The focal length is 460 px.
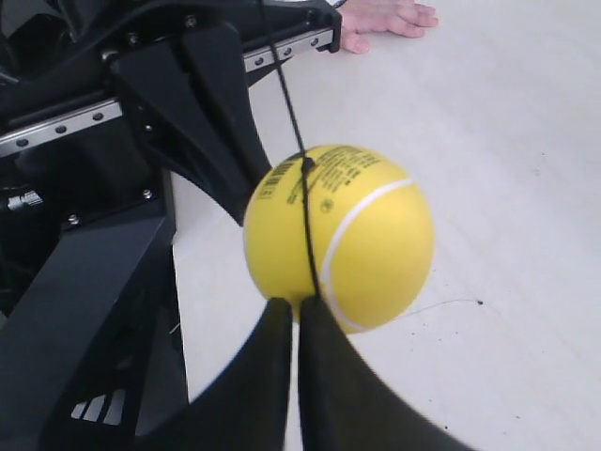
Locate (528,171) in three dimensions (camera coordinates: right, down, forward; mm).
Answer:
(188, -28, 384)

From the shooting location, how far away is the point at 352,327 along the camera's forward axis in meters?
0.116

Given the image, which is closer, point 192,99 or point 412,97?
point 192,99

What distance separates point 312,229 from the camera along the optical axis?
11.1 centimetres

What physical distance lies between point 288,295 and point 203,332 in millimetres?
245

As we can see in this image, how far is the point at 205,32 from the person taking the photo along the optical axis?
0.559ft

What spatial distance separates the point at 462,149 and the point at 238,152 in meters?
0.304

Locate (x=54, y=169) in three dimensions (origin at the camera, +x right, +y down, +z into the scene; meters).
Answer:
(-0.197, -0.029, 0.376)

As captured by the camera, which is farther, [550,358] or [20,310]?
[20,310]

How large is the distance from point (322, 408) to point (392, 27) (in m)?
0.589

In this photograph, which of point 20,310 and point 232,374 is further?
point 20,310

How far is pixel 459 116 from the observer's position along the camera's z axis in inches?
17.84

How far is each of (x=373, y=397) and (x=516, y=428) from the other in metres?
0.228

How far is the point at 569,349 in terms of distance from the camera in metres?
0.277

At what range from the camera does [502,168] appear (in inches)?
15.45

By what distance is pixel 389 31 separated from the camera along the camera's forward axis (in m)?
0.602

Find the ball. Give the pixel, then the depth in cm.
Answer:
[343,236], 10.9 cm

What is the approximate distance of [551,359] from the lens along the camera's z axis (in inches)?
10.83
